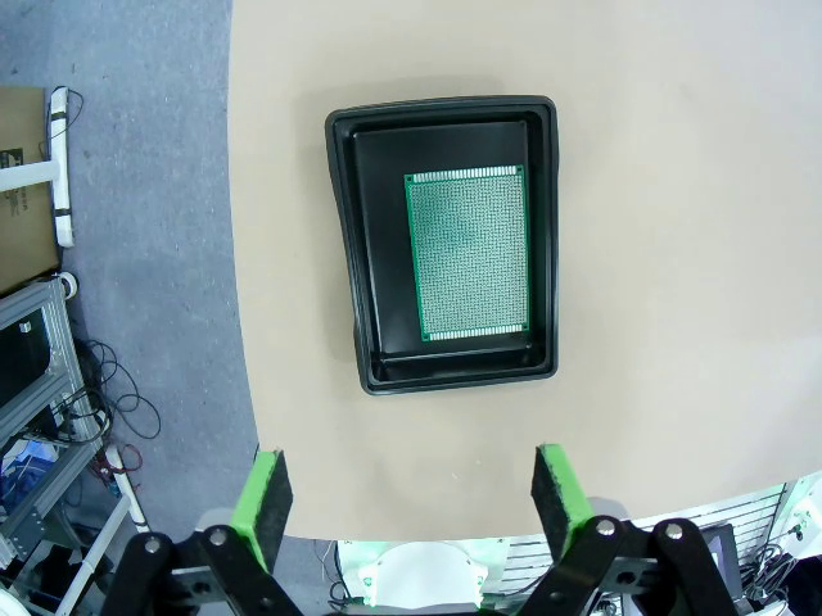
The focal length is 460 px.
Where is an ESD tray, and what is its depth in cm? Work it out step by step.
Pixel: (371, 257)
Edge pixels: (346, 252), (557, 233)
Span in the image = sqrt((557 - 346)^2 + (252 - 233)^2) = 212 px
True span: about 13.1 cm
Distance = focal length * true span / span in the image = 460 * 13.1 / 212 = 28.4 cm
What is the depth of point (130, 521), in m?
1.586
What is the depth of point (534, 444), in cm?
37.5
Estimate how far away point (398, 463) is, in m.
0.378
